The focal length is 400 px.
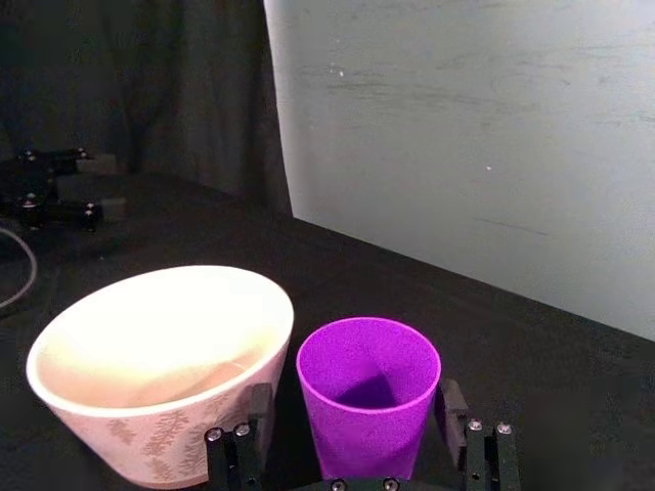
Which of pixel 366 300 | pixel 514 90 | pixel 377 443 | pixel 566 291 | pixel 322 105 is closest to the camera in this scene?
pixel 377 443

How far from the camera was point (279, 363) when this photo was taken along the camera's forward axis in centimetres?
18.7

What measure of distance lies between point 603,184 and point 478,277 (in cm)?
25.6

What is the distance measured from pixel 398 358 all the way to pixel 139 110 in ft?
2.663

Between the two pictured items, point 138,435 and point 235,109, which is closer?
point 138,435

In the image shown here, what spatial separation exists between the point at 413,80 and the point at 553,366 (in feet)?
1.783

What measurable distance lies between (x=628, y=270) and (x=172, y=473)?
2.082ft

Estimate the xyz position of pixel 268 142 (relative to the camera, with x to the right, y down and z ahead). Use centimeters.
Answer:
(-12.3, -21.8, 84.9)

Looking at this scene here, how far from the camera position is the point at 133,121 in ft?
2.613

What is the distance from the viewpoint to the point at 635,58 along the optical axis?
49.2 cm

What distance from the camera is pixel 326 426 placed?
169 millimetres

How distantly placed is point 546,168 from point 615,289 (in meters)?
0.207

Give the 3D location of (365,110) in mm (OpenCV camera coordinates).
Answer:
(76, -263, 784)

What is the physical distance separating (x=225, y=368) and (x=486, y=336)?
0.215 metres

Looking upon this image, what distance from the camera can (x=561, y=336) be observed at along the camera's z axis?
1.097 ft

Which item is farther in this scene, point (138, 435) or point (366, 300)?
point (366, 300)

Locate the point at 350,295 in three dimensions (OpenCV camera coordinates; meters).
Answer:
(0.023, 0.049, 0.399)

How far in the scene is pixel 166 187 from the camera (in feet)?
2.373

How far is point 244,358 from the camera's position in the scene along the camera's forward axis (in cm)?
27.7

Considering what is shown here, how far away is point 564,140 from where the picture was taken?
0.571 m

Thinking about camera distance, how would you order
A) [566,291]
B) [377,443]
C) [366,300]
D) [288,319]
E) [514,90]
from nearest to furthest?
[377,443] → [288,319] → [366,300] → [514,90] → [566,291]

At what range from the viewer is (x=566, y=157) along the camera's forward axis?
57.6cm

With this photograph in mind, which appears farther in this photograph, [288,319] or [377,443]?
[288,319]
